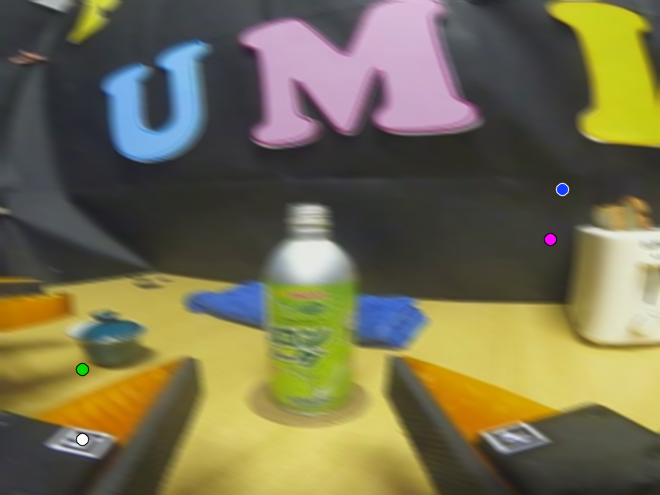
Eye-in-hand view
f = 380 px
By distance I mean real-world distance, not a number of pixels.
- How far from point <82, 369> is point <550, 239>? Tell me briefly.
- The Euclidean distance from point <550, 239> to point <82, 369> measures 67.6 cm.
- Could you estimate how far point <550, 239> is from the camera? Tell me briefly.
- Point <550, 239> appears at a camera distance of 51.8 cm.
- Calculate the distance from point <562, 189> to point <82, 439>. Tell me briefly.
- Point <562, 189> and point <82, 439> sit about 61.7 cm from each other.
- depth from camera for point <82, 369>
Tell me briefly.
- Point <82, 369> sits 32.4 cm from the camera.
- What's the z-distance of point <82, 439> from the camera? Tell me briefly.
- Point <82, 439> is at a depth of 6.9 cm.
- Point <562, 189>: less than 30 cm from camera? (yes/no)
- no
